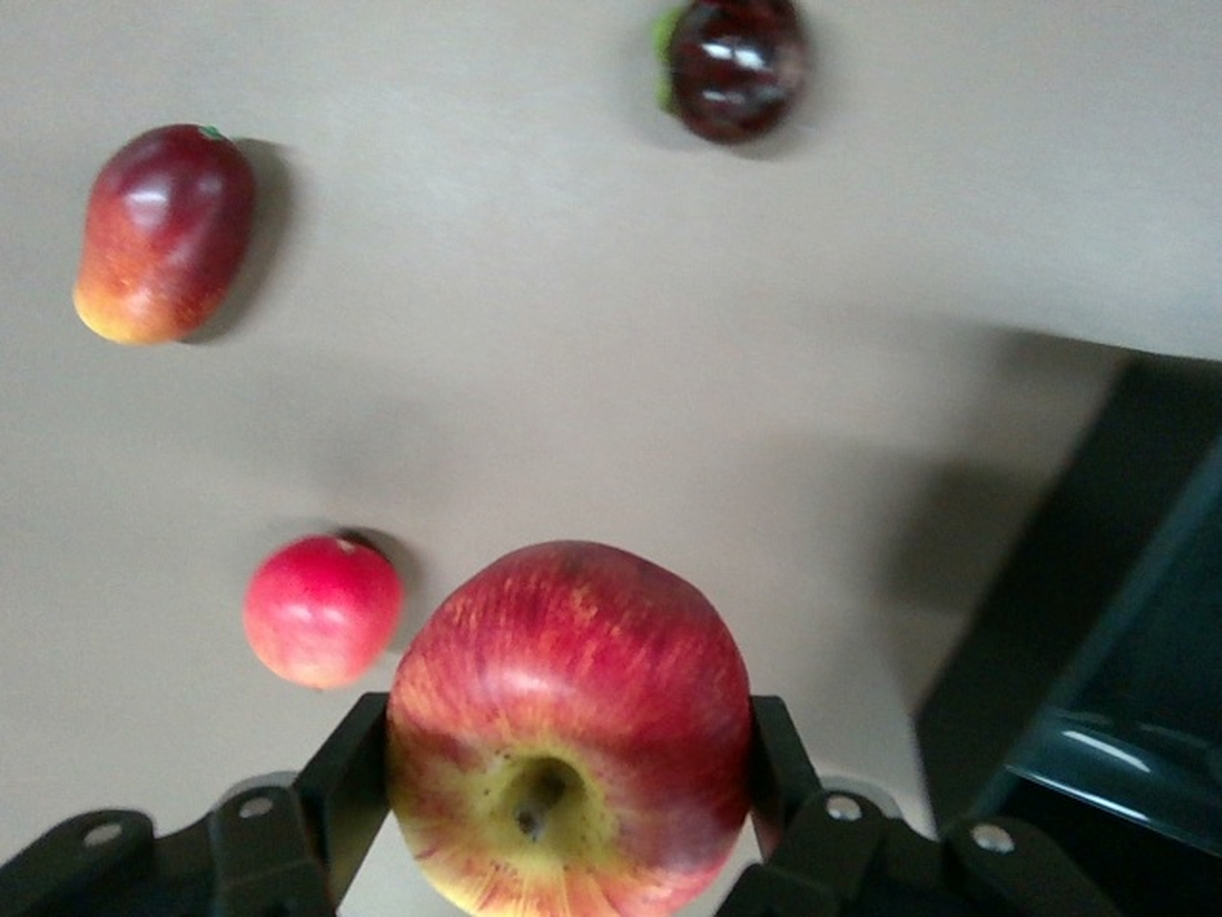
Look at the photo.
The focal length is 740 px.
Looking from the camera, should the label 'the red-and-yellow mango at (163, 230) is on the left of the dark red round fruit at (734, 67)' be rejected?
no
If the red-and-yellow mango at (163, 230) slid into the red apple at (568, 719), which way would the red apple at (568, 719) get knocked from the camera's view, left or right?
right
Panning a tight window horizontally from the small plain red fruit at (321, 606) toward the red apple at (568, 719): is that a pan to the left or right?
right
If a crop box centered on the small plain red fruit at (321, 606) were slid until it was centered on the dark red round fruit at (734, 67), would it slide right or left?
right
